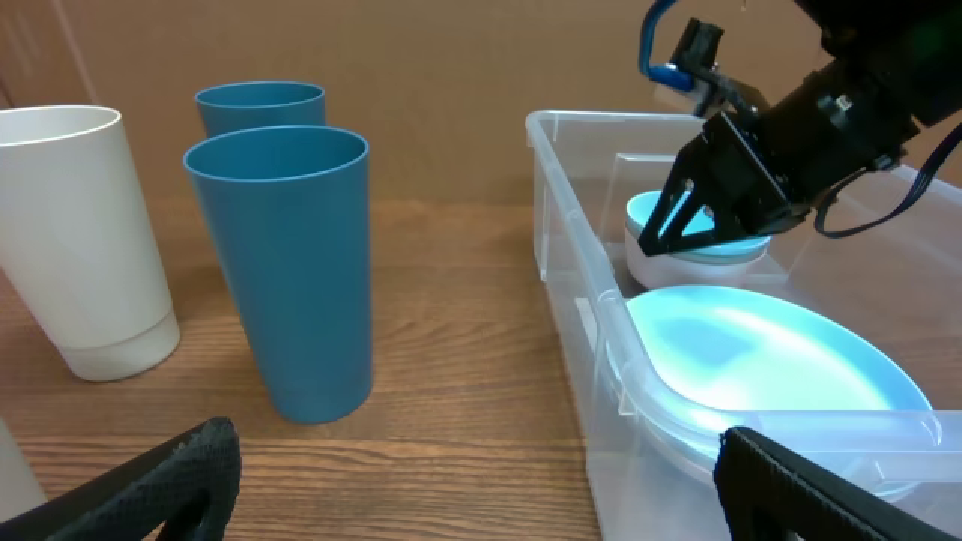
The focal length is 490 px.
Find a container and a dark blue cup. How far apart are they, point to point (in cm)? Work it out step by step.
Container: at (877, 280), depth ≈ 35.7 cm
Dark blue cup: at (311, 337), depth ≈ 26.6 cm
Gap in the image plane ≈ 38.6 cm
Depth gap = 35.7 - 26.6 = 9.1 cm
Straight-line distance = √(gap in the image plane² + depth gap²) = √(38.6² + 9.1²) = 39.7 cm
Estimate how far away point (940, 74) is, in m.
0.21
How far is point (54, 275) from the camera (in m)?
0.28
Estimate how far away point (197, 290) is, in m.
0.43
